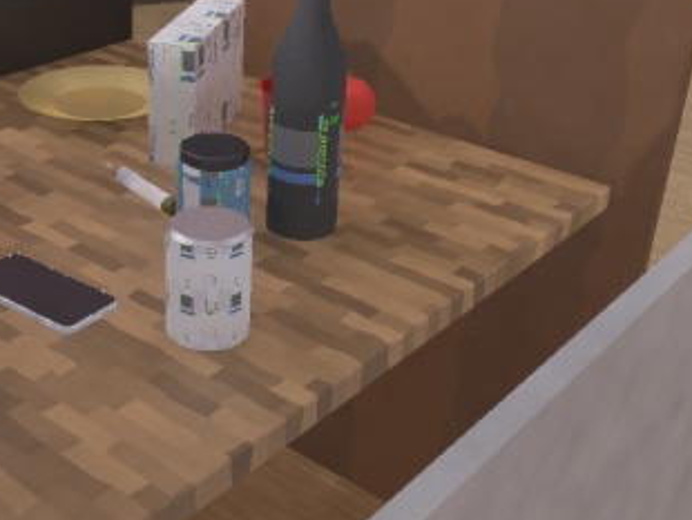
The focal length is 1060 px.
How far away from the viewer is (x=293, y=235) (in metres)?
1.108

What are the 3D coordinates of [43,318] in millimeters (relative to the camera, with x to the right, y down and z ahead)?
(-270, 53, 927)

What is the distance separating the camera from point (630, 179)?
1.436m

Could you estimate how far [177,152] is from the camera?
1243 millimetres

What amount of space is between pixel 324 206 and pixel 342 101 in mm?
112

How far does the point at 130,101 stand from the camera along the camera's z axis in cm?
142.5

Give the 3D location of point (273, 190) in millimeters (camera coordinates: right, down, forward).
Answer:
(-75, -72, 1099)

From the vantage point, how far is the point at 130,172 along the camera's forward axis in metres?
1.186

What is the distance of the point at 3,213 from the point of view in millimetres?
1115

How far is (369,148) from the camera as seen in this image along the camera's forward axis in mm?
1343

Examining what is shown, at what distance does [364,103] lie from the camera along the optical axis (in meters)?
1.354
